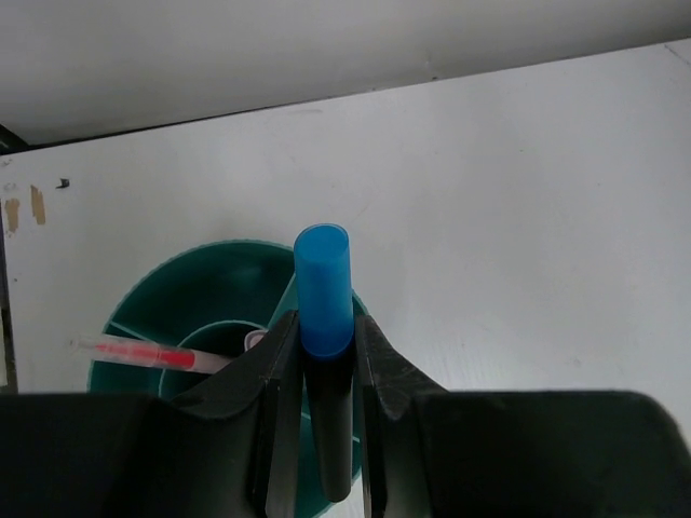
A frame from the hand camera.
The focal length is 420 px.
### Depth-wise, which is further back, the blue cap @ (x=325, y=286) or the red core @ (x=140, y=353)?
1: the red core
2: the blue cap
1: the red core

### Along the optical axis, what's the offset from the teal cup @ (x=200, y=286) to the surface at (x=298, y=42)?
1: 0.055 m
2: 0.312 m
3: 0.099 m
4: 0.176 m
1: 0.055 m

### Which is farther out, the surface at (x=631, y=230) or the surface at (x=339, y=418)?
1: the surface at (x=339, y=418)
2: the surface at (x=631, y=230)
2: the surface at (x=631, y=230)

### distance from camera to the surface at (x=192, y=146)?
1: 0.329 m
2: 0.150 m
1: 0.329 m

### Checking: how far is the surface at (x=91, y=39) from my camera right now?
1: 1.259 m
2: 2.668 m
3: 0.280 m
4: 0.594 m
3: 0.280 m

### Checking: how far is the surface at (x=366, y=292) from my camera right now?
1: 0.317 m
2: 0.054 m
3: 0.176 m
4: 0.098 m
1: 0.317 m

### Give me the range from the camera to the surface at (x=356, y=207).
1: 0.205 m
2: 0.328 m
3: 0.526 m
2: 0.328 m

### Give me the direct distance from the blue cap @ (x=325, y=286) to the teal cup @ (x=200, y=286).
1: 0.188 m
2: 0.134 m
1: 0.188 m

